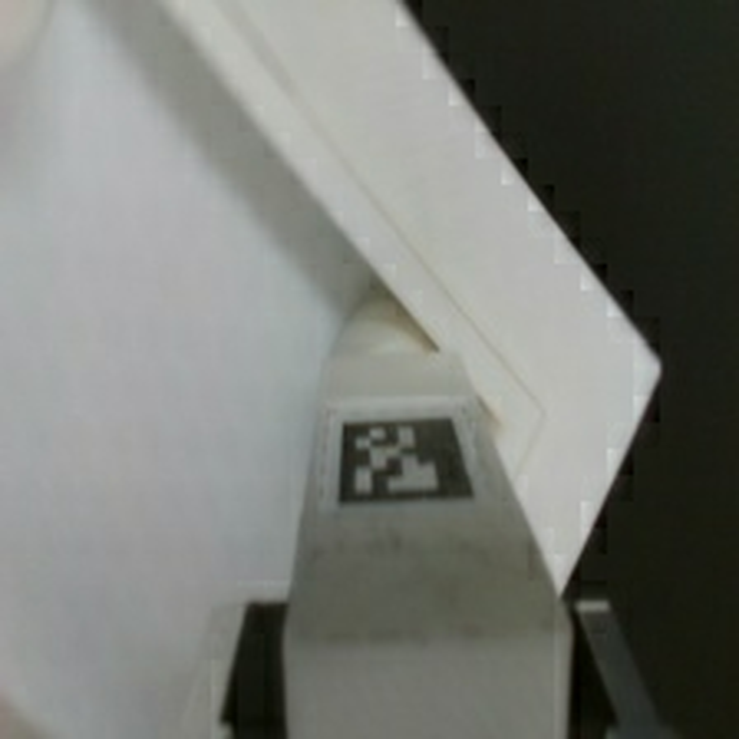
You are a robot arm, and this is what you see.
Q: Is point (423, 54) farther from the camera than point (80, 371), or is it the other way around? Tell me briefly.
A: Farther: point (80, 371)
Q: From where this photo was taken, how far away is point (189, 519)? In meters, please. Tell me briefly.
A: Somewhere near 0.150m.
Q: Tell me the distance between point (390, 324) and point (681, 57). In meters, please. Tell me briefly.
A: approx 0.088m
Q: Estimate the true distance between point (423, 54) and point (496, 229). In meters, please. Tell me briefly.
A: Around 0.027m.
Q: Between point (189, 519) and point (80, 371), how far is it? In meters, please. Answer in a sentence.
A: It comes to 0.037m.
